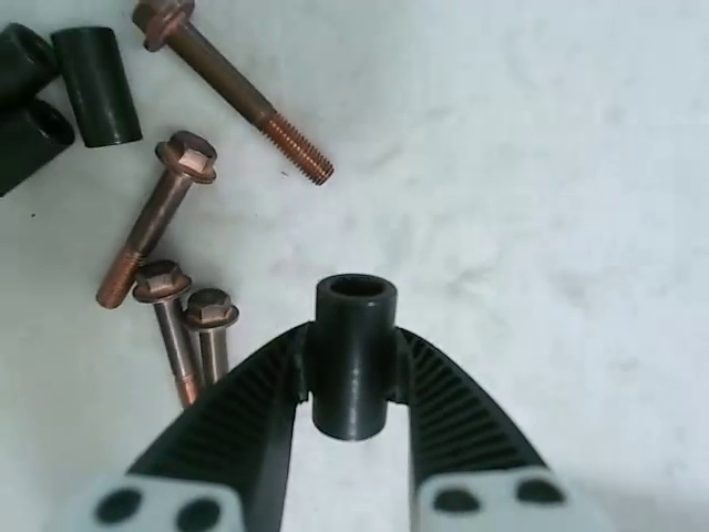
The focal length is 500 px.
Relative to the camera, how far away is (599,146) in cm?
17.3

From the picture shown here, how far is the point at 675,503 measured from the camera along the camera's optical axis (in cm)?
23.5

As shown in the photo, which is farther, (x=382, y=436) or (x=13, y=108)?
(x=382, y=436)

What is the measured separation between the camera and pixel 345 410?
0.403ft

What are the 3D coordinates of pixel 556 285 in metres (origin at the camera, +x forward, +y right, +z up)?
(0.193, 0.074, -0.007)

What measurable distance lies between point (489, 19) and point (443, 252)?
3.11 inches

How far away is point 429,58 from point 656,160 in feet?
0.287

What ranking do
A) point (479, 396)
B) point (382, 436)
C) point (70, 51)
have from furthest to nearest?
point (382, 436) > point (70, 51) > point (479, 396)

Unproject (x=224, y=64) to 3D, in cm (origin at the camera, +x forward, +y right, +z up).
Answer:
(15.7, -4.4, 6.3)

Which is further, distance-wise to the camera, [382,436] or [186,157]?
[382,436]

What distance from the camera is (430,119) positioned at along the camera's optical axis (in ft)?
0.557

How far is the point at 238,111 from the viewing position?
16.3 centimetres

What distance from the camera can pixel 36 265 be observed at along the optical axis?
7.55 inches

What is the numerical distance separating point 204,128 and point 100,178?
0.043m

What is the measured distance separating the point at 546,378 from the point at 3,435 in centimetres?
23.5

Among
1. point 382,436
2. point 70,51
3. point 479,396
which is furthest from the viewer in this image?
point 382,436

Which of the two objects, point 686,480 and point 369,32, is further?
point 686,480

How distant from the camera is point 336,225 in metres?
0.184

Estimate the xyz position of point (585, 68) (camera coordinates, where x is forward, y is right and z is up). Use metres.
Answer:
(0.164, 0.072, 0.065)

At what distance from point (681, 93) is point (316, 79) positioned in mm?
122

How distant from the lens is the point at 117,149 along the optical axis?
6.84 inches

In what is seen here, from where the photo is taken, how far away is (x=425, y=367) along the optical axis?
113 mm

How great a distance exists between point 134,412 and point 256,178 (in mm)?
116
